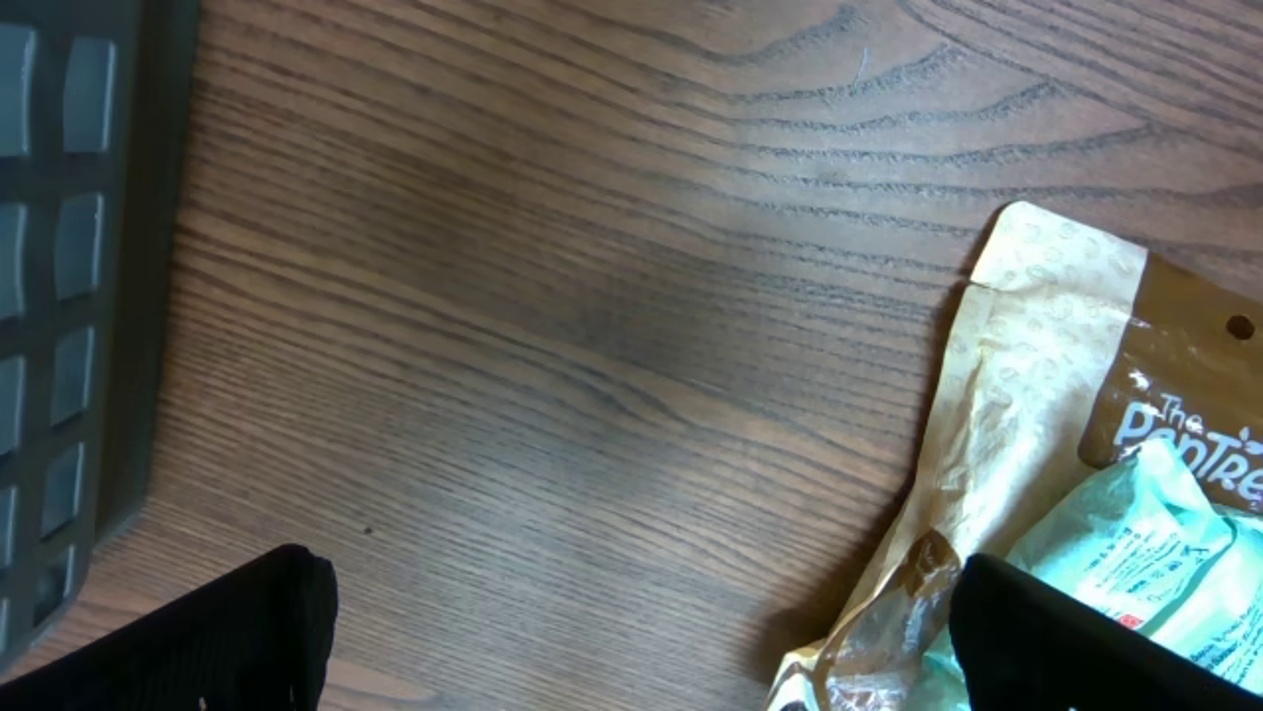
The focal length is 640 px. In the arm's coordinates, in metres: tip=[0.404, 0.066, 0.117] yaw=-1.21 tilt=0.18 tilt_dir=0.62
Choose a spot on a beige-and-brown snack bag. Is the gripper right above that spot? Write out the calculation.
Beige-and-brown snack bag: at (1102, 358)
Going straight down, the gripper lands at: (649, 355)
Gap right in the image ≈ 0.134 m
Gap up in the image ≈ 0.007 m
Image right, in the arm's axes = (cos(yaw), sin(yaw)) = (cos(-1.21), sin(-1.21)) = (0.353, -0.936)
Image up, in the arm's axes = (-sin(yaw), cos(yaw)) = (0.936, 0.353)
Move = gap right * image right + gap up * image up = 0.134 * (0.353, -0.936) + 0.007 * (0.936, 0.353) = (0.054, -0.123) m
Goal = tip + move = (0.404, 0.066) + (0.054, -0.123) = (0.458, -0.057) m
Distance to move = sqrt(0.054^2 + (-0.123)^2) = 0.134 m
Lined up (within 0.02 m)? 0.134 >= 0.02, so no
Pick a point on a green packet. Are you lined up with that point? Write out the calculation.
Green packet: at (1147, 552)
Going straight down, the gripper lands at: (649, 355)
Gap right in the image ≈ 0.127 m
Gap up in the image ≈ -0.031 m
Image right, in the arm's axes = (cos(yaw), sin(yaw)) = (cos(-1.21), sin(-1.21)) = (0.353, -0.936)
Image up, in the arm's axes = (-sin(yaw), cos(yaw)) = (0.936, 0.353)
Move = gap right * image right + gap up * image up = 0.127 * (0.353, -0.936) + (-0.031) * (0.936, 0.353) = (0.016, -0.130) m
Goal = tip + move = (0.404, 0.066) + (0.016, -0.130) = (0.420, -0.064) m
Distance to move = sqrt(0.016^2 + (-0.130)^2) = 0.131 m
Lined up (within 0.02 m)? 0.131 >= 0.02, so no
